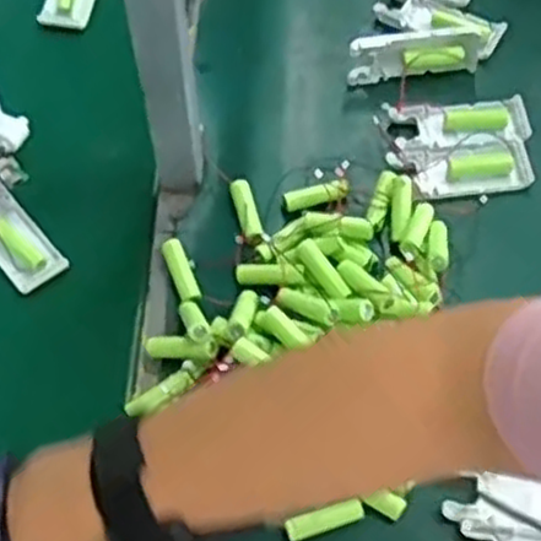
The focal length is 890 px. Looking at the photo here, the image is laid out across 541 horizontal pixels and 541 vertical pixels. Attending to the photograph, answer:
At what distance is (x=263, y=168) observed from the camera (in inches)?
27.72

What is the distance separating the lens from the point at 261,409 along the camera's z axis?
36.2 centimetres

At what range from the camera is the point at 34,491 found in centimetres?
38.4

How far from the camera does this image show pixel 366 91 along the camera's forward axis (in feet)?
2.45

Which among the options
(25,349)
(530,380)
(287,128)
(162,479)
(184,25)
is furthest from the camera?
(184,25)

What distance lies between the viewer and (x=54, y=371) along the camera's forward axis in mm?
633

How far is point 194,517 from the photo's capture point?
0.37 meters

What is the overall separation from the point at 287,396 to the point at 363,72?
1.450ft

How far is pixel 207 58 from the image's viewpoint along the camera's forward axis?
2.496 feet

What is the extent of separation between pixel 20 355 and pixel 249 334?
174 mm

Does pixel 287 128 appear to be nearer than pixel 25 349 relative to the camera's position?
No

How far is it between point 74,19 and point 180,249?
0.920 feet

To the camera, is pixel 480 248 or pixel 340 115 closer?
pixel 480 248

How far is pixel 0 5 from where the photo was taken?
0.81 meters

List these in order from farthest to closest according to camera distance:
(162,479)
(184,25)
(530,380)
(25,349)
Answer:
(184,25)
(25,349)
(162,479)
(530,380)

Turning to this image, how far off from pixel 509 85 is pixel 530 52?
41 mm

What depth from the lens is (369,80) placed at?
0.74 metres

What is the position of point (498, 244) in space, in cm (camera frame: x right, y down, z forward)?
(17.1, -1.9, 66.1)

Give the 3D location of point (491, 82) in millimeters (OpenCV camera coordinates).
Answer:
(182, -154, 735)

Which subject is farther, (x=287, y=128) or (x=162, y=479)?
(x=287, y=128)

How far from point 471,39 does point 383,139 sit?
0.11 meters

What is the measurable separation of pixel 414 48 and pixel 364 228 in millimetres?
176

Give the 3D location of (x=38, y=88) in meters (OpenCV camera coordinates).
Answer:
(-0.198, -0.155, 0.782)
